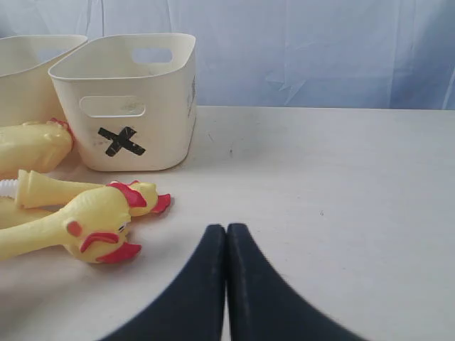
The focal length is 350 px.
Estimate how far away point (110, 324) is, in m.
0.302
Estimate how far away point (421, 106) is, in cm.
77.4
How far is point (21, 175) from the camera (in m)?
0.360
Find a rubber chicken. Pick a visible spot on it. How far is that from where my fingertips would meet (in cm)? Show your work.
Where the fingertips would meet: at (230, 254), depth ≈ 12.0 cm
Rubber chicken: at (89, 226), depth ≈ 32.6 cm
Forward = object depth - fingertip depth = 32.6 - 12.0 = 20.6 cm
Right of the fingertips ≈ -12.8 cm
Down from the fingertips ≈ 3.2 cm
Total distance = sqrt(forward^2 + right^2 + down^2) = sqrt(20.6^2 + (-12.8)^2 + 3.2^2) = 24.5 cm
